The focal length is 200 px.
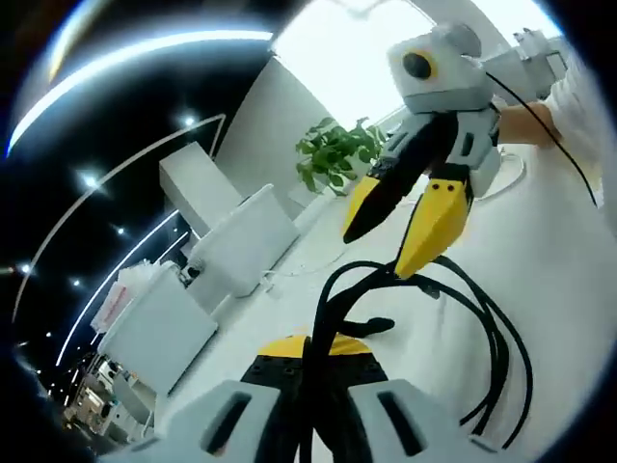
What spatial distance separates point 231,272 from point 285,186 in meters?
3.076

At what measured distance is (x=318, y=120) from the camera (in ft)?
8.016

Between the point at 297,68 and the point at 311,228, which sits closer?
the point at 311,228

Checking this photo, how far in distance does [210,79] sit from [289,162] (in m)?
1.865

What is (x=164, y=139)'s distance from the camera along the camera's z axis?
199.2cm

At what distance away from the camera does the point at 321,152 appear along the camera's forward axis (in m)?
0.759

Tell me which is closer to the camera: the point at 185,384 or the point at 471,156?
the point at 471,156

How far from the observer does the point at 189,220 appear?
282.6 cm

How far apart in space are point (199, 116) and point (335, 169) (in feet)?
9.639

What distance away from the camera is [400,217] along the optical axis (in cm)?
37.0

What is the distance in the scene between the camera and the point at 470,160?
8.5 cm

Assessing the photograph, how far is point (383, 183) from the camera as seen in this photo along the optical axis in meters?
0.131

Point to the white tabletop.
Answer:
(569, 279)

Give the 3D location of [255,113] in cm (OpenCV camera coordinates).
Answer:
(-99.2, -201.6, 283.8)

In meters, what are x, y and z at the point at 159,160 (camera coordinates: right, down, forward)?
(-2.611, -1.241, 2.482)

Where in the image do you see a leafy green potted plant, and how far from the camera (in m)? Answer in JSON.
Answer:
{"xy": [335, 157], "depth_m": 0.761}

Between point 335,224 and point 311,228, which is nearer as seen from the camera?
point 335,224

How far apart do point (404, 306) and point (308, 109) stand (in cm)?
283.7

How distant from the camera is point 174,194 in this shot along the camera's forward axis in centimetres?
258.5
